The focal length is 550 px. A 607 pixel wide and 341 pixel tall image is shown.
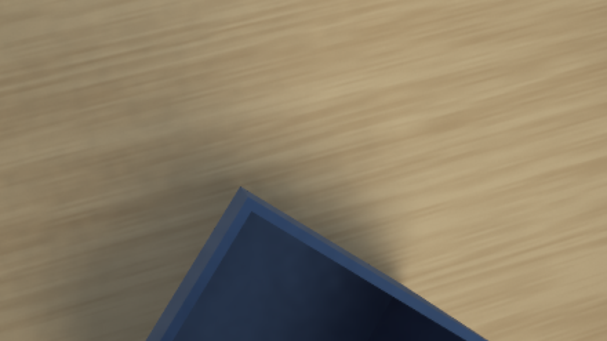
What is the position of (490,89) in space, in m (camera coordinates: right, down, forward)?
(0.076, -0.033, 0.224)

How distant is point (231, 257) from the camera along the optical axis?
206 mm

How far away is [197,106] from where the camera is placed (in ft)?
0.682

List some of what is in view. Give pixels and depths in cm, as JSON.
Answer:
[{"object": "bin", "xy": [302, 330], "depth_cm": 21.0}]

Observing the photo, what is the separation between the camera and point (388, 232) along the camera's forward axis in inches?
8.58

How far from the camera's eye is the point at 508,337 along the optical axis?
0.225 m

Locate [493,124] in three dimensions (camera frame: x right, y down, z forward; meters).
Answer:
(0.077, -0.019, 0.224)

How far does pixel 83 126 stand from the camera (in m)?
0.202

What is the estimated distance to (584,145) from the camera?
0.752 ft

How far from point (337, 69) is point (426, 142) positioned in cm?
4.7

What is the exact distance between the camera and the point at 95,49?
0.665 feet

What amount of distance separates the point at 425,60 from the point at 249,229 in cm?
9.8

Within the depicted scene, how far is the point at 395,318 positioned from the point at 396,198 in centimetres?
4.6

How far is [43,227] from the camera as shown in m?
0.200

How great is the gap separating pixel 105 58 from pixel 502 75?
0.158 m
